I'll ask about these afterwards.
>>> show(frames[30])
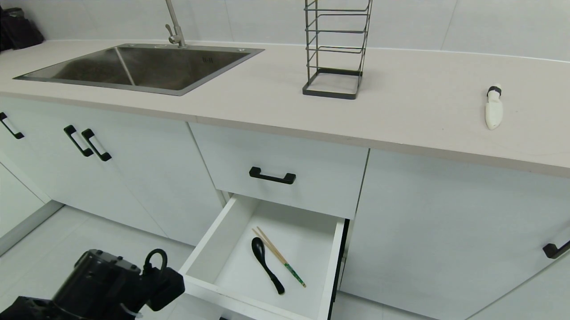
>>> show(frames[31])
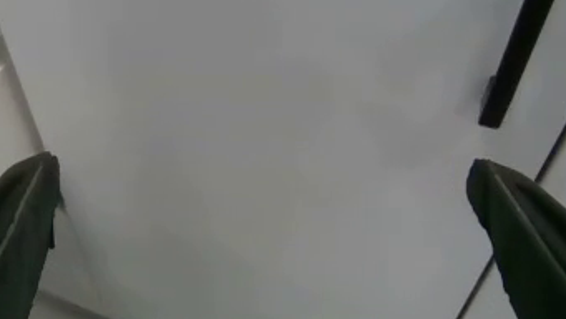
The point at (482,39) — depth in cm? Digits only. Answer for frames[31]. 29.7
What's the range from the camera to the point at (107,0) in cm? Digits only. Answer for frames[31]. 36.0
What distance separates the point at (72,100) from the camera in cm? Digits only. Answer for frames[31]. 44.0
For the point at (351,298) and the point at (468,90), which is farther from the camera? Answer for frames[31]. point at (351,298)
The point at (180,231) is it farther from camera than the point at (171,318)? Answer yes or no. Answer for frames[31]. No
